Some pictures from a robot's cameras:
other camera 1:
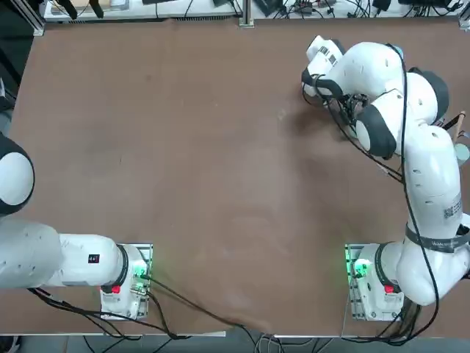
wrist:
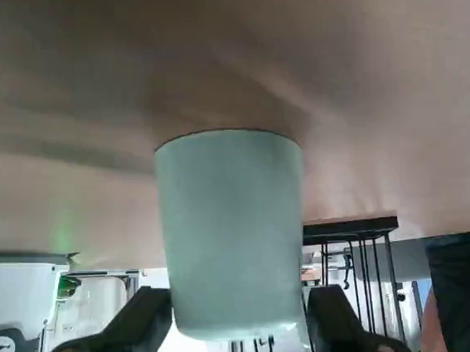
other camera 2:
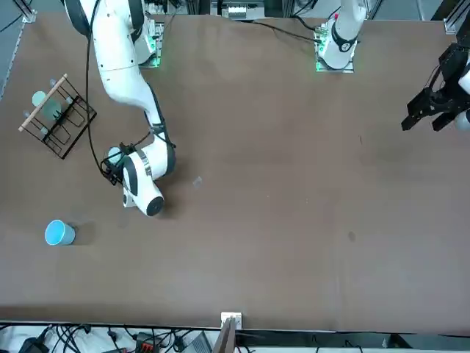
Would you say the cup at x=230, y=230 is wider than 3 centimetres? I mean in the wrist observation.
yes

